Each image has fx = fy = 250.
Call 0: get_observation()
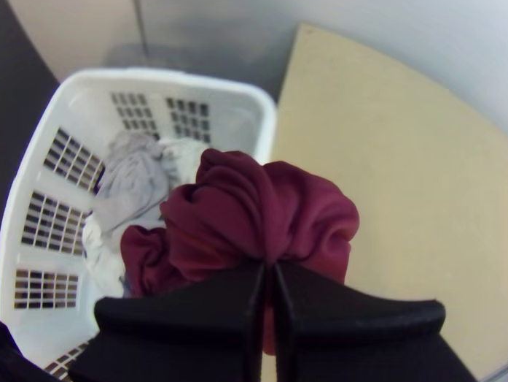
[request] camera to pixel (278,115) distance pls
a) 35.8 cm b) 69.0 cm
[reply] a
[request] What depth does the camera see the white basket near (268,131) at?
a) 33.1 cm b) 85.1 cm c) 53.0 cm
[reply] a
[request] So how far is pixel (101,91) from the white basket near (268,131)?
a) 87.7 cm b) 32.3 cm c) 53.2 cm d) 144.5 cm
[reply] b
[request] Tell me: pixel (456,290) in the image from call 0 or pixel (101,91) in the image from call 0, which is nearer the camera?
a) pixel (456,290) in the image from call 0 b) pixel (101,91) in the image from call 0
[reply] a
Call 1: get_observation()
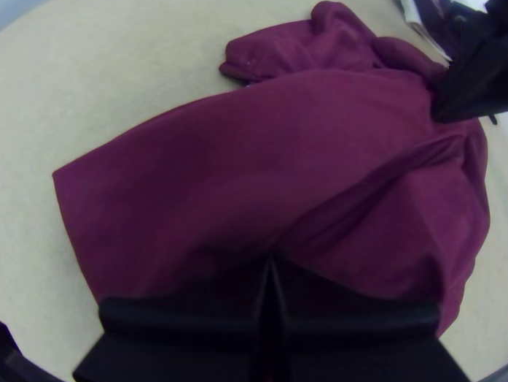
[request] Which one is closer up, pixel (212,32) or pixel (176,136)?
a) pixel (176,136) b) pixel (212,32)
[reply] a
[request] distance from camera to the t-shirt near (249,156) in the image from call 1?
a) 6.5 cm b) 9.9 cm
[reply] b
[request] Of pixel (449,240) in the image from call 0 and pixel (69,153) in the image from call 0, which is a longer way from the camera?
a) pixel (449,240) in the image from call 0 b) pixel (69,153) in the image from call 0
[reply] b
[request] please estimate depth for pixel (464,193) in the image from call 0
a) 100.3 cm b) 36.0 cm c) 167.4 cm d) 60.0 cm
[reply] b
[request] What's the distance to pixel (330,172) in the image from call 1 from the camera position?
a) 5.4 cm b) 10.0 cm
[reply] b
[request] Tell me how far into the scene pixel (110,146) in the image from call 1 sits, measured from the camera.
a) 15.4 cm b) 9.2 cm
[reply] b
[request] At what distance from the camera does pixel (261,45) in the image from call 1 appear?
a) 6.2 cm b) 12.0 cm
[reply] b
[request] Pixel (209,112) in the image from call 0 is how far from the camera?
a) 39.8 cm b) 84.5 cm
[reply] a
